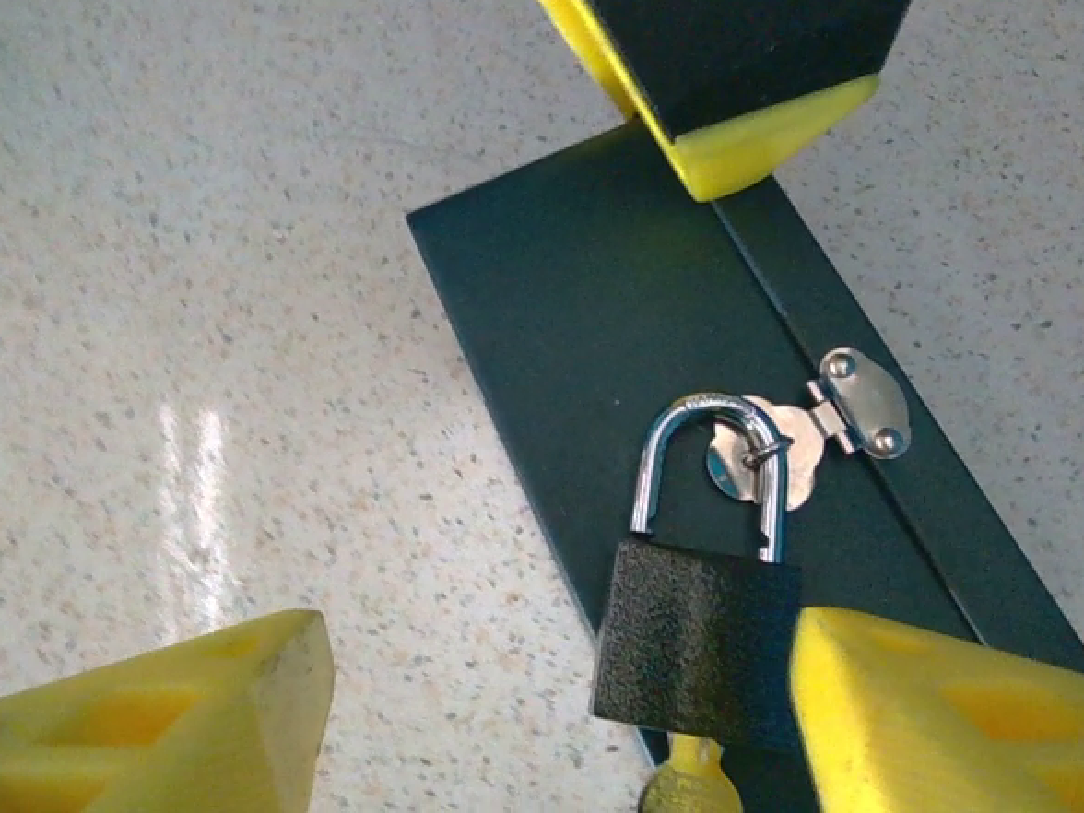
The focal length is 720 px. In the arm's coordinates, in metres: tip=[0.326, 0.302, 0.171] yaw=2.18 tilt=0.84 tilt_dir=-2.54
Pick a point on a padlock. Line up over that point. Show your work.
Padlock: pixel (697, 627)
Going straight down, the gripper lands at: (559, 658)
Gap right in the picture ≈ 0.022 m
Gap up in the picture ≈ 0.003 m
Picture right, in the arm's axes = (cos(yaw), sin(yaw)) = (cos(2.18), sin(2.18)) = (-0.572, 0.820)
Picture up, in the arm's axes = (-sin(yaw), cos(yaw)) = (-0.820, -0.572)
Move = gap right × picture right + gap up × picture up = 0.022 × (-0.572, 0.820) + 0.003 × (-0.820, -0.572) = (-0.015, 0.016) m
Goal = tip + move = (0.326, 0.302) + (-0.015, 0.016) = (0.311, 0.318) m
Length of the move = √((-0.015)² + 0.016²) = 0.022 m
Lined up before the move (within 0.02 m)? 0.022 ≥ 0.02, so no
